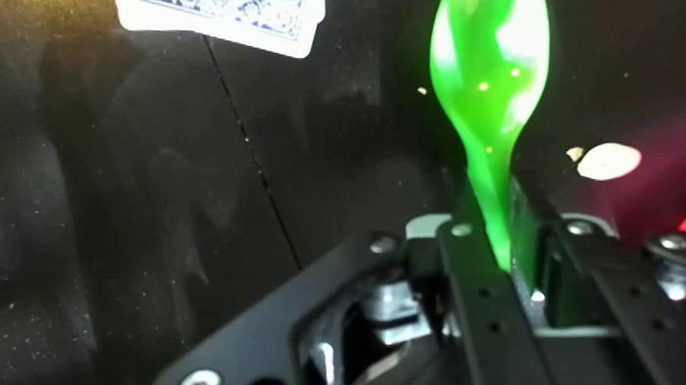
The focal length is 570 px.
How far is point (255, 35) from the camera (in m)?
0.19
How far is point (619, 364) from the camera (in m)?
0.09
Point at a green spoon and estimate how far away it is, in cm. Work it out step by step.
Position in the image: (490, 55)
Edge pixels: (437, 95), (532, 112)
Span in pixels = sqrt((532 - 437)**2 + (112 - 95)**2) = 97 px
Real span ~ 2.7 cm
Depth = focal length * real span / span in pixels = 570 * 2.7 / 97 = 15.9 cm
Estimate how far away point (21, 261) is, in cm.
20.3
